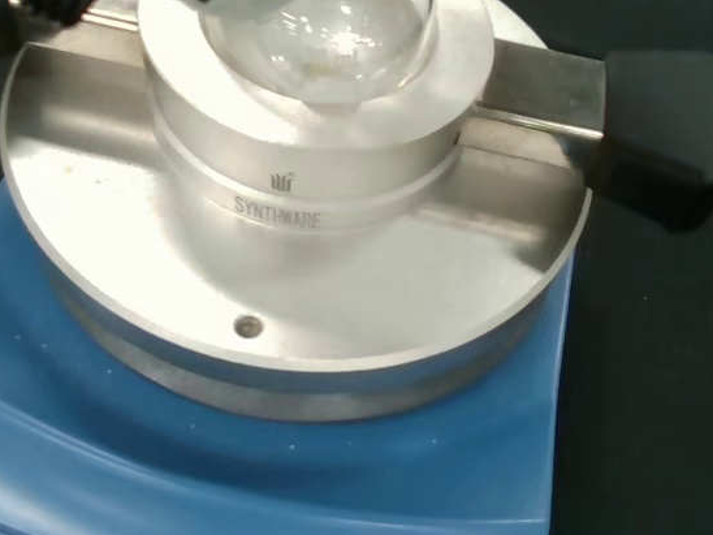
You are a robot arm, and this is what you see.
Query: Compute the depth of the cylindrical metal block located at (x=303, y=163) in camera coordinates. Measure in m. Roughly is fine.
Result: It's 0.16 m away.
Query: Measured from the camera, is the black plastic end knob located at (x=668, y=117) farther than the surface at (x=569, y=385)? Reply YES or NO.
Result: NO
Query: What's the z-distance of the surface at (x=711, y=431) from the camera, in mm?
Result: Close to 268 mm.
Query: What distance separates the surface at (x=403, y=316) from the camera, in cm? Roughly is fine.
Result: Around 17 cm.
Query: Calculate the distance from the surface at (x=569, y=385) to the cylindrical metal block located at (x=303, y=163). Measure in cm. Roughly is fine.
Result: Just about 15 cm.
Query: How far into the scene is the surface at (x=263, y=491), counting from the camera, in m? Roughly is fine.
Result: 0.18 m.
